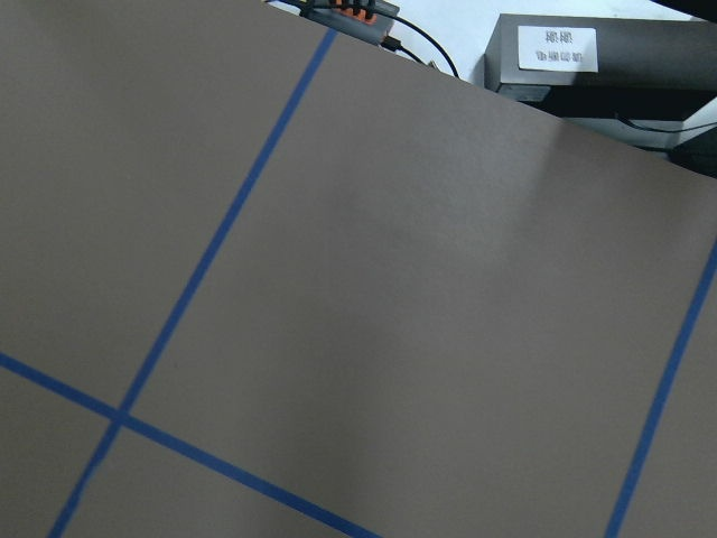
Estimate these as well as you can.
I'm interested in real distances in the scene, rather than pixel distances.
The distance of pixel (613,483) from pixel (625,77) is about 352 mm.
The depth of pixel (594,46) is 466 mm.
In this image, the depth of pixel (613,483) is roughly 424 mm.
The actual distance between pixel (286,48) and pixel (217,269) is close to 221 mm.
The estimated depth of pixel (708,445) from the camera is 430 mm.
